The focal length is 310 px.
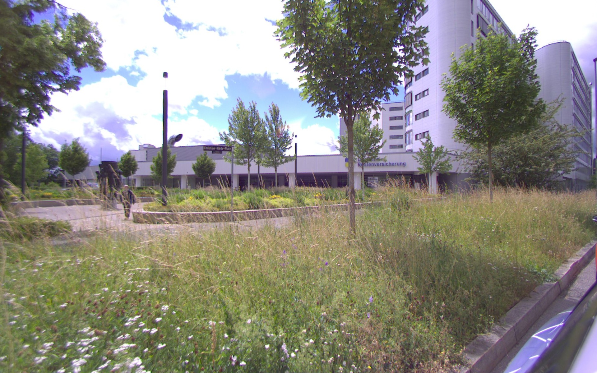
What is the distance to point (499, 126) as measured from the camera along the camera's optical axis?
453 inches

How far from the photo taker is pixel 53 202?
78.5ft

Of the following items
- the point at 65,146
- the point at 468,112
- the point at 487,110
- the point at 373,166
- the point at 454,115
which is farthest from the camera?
the point at 373,166

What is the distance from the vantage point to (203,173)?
138ft

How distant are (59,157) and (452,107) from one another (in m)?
34.5

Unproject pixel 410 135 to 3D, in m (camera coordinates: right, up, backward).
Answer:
(20.43, 8.03, -54.10)

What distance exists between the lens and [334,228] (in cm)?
671

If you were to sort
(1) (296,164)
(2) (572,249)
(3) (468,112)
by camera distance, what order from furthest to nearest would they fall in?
1. (1) (296,164)
2. (3) (468,112)
3. (2) (572,249)

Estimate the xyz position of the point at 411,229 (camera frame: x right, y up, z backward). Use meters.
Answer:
(2.39, -0.91, -6.31)

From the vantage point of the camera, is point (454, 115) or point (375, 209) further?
point (454, 115)

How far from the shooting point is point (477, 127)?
1219cm

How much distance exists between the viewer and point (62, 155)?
3043 centimetres

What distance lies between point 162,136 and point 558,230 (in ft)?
44.9

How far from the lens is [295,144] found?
100 ft

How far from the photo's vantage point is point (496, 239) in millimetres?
6134

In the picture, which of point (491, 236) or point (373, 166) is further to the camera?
point (373, 166)

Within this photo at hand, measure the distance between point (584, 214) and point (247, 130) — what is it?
1588 centimetres

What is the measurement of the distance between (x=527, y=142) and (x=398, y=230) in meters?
15.3

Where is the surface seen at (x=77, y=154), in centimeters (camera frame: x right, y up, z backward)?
(-2174, 276, -3091)

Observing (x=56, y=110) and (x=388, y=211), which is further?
(x=56, y=110)

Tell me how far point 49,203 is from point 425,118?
161 ft

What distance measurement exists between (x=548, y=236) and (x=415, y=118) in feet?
164

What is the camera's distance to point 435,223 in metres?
7.14
